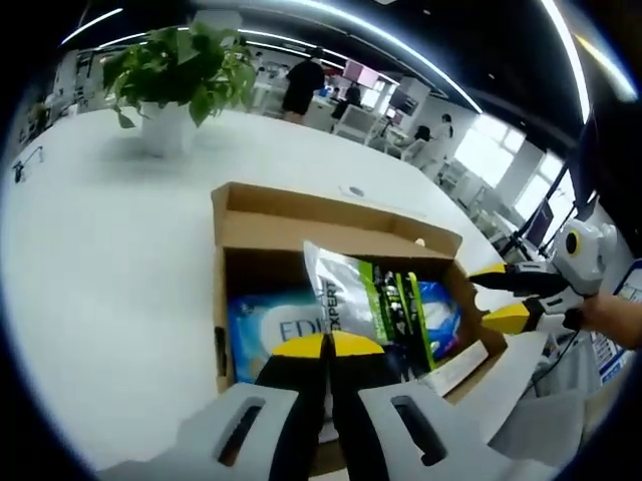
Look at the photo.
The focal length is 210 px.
Relative to the camera, point (307, 249) sits at a depth of 140 millimeters.
The real-world distance between point (423, 299) and point (273, 76) is approximately 5704 millimeters.
Between point (424, 121) and point (390, 119), the more distant from the lens is point (424, 121).
The distance from the camera to point (273, 76) comes out to 3950 millimeters.
As far as I can tell, point (218, 167) is 373 millimeters from the camera.
The estimated depth of point (465, 370) from the camera is 154 millimeters.
Point (465, 370) lies at a distance from point (424, 121) of about 6904 millimeters.
